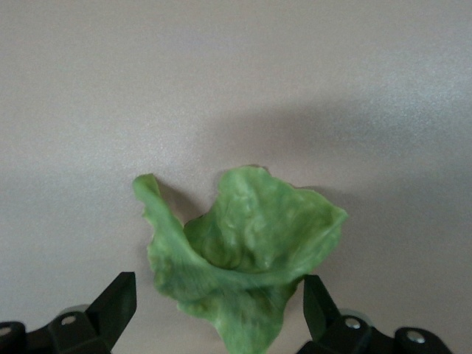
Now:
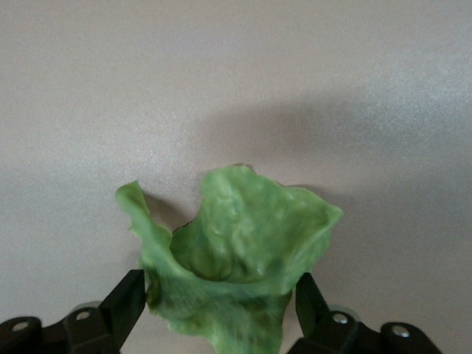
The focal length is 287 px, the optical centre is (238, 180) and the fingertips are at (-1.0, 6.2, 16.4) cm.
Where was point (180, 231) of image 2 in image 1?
[194, 221]
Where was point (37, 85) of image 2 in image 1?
[56, 83]
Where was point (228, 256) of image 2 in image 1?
[238, 248]
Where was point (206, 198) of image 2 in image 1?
[223, 193]
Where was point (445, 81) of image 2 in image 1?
[432, 80]
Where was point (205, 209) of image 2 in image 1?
[220, 203]
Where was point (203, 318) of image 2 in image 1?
[209, 303]
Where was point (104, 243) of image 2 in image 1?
[117, 231]
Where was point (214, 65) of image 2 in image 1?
[220, 65]
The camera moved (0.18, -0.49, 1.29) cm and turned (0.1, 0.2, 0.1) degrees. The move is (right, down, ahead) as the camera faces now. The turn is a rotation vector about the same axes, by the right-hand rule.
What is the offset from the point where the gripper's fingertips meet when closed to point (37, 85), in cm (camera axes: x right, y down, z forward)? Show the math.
In image 1: (56, 83)
Lens distortion: small
Corrected for the turn = (56, 83) rotated by (-0.1, -0.2, -0.1) degrees = (55, 84)
Parallax in x = 55 - 37 = 18 px
Pixels from centre = 55 - 238 = -183 px
Depth = (focal length * move right - pixels from centre * move ahead) / parallax = (287 * 0.18 - (-183) * 1.29) / 18 = (51.66 - (-236.07)) / 18 = 287.73 / 18 = 16.0 cm
Right of the camera ~ -11.4 cm
Down from the camera ~ -5.4 cm
From the fingertips = (right, down, depth) - fingertips = (-11.4, -5.4, 16.0) - (-1.0, 6.2, 16.4) = (-10.4, -11.6, -0.4) cm
Between the fingers? no
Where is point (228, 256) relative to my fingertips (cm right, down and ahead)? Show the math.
In image 1: (238, 248)
Lens distortion: small
Corrected for the turn = (238, 248) rotated by (-0.1, -0.2, -0.1) degrees = (237, 249)
Parallax in x = 237 - 228 = 9 px, too small to triangulate
Depth ~ 14.2 cm
Right of the camera = (x - centre x) * depth / focal length = (228 - 238) * 14.2 / 287 = -0.5 cm
Down from the camera = (y - centre y) * depth / focal length = (256 - 180) * 14.2 / 287 = 3.8 cm
From the fingertips = (right, down, depth) - fingertips = (-0.5, 3.8, 14.2) - (-1.0, 6.2, 16.4) = (0.5, -2.4, -2.2) cm
Between the fingers? no
